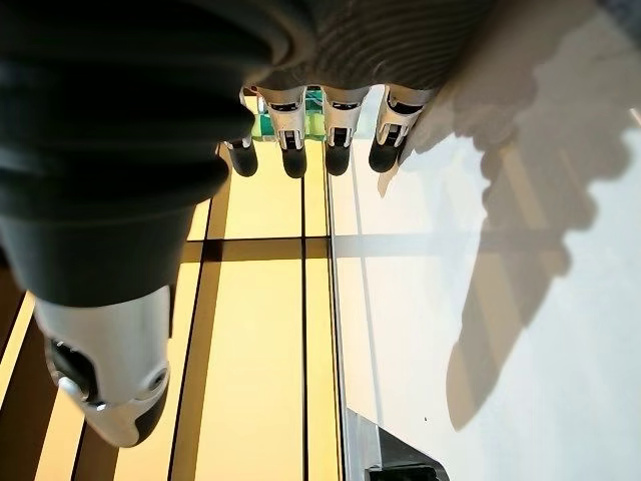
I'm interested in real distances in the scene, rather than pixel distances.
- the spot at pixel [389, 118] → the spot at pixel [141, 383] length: 5 inches.
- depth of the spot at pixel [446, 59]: 3 inches.
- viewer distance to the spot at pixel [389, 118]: 5 inches.
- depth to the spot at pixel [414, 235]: 6 inches.
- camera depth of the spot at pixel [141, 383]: 3 inches.
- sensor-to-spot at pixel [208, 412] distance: 27 inches.
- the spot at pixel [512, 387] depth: 3 inches.
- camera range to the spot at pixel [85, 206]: 2 inches.
